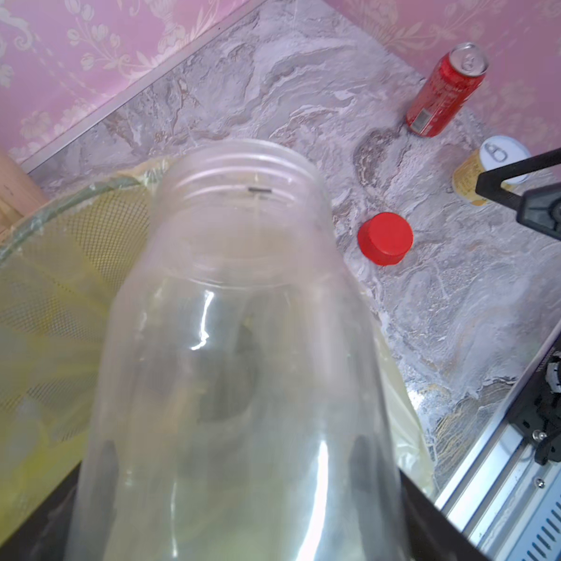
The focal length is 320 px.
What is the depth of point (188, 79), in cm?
56.3
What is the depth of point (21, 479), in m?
0.178
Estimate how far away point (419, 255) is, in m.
0.476
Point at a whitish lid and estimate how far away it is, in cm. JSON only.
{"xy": [502, 150], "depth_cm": 45.9}
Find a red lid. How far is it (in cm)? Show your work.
Location: (386, 234)
Opposite edges: (367, 257), (405, 219)
Size in the image = sqrt((405 - 367)^2 + (257 - 219)^2) = 54 px
True size ≈ 7.4 cm
Depth = focal length * true size / size in the image = 320 * 7.4 / 54 = 43.9 cm
